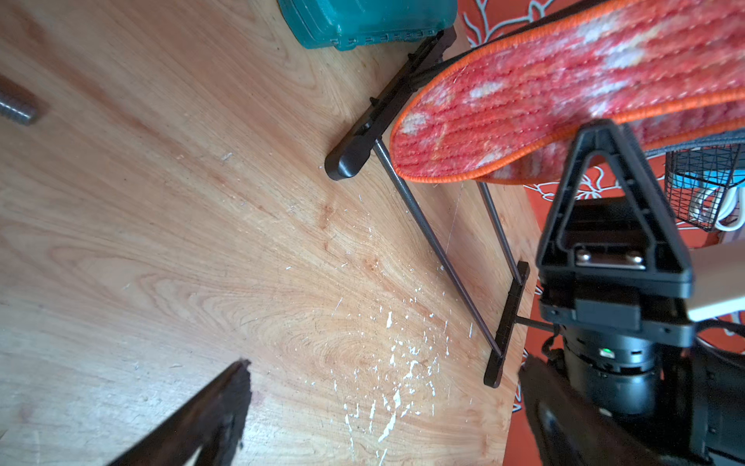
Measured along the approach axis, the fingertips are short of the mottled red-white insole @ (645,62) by 0.101 m.
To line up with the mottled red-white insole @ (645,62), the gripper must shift right.
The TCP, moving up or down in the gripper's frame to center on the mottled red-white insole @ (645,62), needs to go 0.098 m up.
